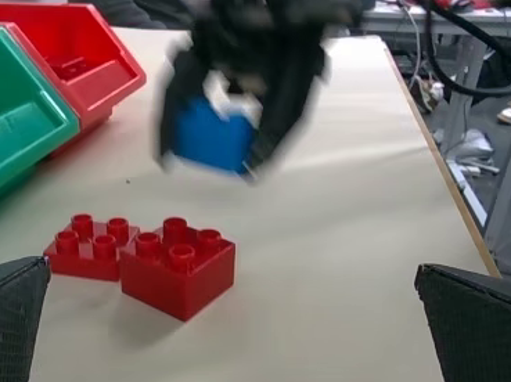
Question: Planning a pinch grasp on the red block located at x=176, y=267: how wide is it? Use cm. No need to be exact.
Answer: 4 centimetres.

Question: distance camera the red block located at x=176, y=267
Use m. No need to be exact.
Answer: 0.20 metres.

